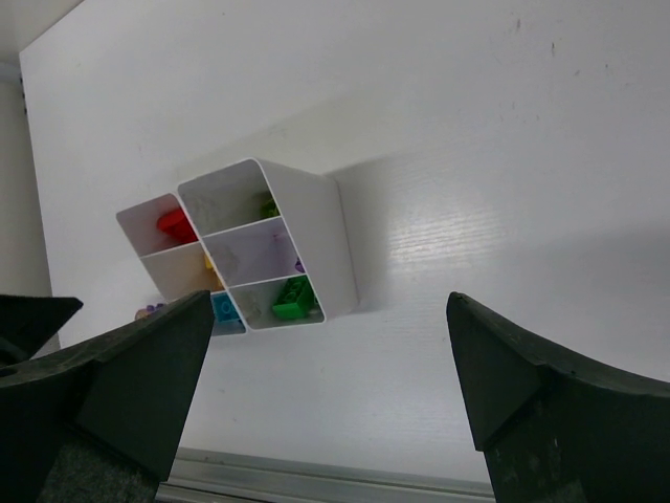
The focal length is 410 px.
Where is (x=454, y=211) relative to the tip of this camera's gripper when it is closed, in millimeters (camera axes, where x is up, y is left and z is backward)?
(53, -108, -230)

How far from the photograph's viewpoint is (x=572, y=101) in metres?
0.33

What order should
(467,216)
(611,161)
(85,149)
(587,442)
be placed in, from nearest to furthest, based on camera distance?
(587,442) → (611,161) → (467,216) → (85,149)

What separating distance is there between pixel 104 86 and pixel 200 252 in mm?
356

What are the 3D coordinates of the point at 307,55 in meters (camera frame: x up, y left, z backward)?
(0.212, 0.040, -0.448)

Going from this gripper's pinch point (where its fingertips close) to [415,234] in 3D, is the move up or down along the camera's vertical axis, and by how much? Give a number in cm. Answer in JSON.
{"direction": "up", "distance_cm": 3.3}

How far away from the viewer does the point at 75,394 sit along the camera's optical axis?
0.07 m

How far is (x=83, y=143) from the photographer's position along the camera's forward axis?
66.3 cm

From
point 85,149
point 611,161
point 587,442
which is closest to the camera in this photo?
point 587,442

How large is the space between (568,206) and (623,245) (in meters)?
0.05

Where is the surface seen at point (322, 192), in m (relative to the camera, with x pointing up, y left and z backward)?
(0.055, 0.021, -0.405)

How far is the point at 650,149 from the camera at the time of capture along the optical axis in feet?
1.00

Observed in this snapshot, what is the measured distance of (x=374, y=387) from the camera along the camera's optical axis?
42.9 cm

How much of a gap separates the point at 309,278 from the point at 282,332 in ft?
0.51

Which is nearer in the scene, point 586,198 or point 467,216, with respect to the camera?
point 586,198

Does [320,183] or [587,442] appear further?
[320,183]

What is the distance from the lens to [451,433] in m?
0.39

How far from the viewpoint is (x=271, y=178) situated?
331 mm

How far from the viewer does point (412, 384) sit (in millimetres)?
408

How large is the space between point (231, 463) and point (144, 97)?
1.703 feet

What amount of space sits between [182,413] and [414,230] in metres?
0.31

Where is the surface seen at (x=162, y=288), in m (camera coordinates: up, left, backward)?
(-0.044, 0.197, -0.444)

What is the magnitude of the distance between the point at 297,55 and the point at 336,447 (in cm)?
43.9

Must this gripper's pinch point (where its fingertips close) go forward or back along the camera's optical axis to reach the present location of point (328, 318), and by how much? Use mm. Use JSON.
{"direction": "forward", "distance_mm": 223}

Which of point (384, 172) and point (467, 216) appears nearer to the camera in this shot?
point (467, 216)

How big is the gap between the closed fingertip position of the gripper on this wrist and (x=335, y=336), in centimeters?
30.9

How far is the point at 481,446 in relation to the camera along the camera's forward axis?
0.11m
